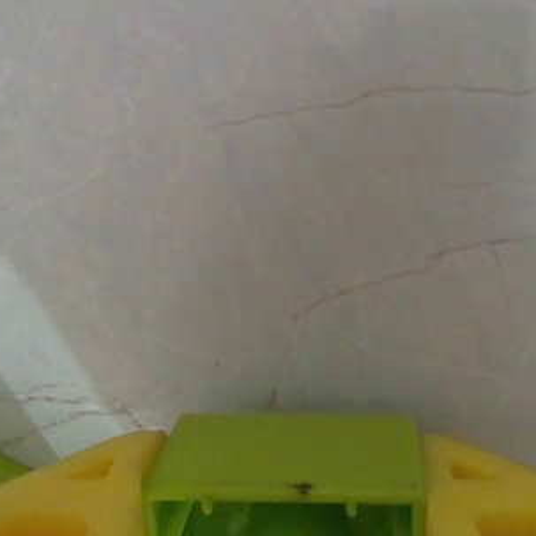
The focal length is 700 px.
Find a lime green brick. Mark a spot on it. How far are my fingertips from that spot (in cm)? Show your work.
Where the fingertips would meet: at (285, 475), depth ≈ 9.3 cm
Lime green brick: at (285, 519), depth ≈ 8.0 cm
Forward = object depth - fingertip depth = 8.0 - 9.3 = -1.3 cm
Right of the fingertips ≈ 0.0 cm
Down from the fingertips ≈ 0.1 cm
Straight-line distance = √(forward² + right² + down²) = √((-1.3)² + 0.0² + 0.1²) = 1.3 cm
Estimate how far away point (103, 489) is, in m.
0.075
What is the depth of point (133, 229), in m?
0.102
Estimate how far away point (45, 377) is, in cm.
10.9
